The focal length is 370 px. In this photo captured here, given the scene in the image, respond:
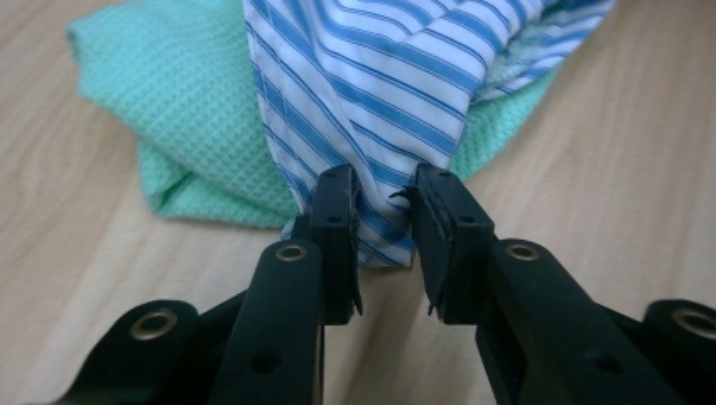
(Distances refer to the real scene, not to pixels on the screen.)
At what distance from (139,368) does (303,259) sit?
30 mm

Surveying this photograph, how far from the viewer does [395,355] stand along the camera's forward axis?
101mm

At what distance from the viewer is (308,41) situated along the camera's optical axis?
0.322 ft

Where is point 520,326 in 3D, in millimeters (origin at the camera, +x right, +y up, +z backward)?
(25, -19, -55)

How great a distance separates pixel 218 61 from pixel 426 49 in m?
0.059

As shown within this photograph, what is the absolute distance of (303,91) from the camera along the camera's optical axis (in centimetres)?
9.6

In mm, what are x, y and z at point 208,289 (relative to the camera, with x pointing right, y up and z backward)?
(-44, -26, -108)

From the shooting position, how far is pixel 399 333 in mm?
103

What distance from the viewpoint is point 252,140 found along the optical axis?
0.101 metres

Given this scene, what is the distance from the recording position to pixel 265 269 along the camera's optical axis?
0.217 ft

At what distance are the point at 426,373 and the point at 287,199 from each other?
2.39 inches

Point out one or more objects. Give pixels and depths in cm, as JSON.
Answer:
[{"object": "green waffle-weave cloth", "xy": [183, 127], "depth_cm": 9.9}, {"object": "blue-striped cloth", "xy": [372, 93], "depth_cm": 10.1}]

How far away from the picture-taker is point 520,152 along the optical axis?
12.1 centimetres

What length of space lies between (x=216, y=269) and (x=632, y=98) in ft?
0.500

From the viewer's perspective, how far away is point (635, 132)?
0.124 meters

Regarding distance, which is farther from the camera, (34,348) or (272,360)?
(34,348)

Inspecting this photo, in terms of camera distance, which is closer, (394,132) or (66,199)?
(394,132)

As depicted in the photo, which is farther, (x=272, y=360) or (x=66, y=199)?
(x=66, y=199)
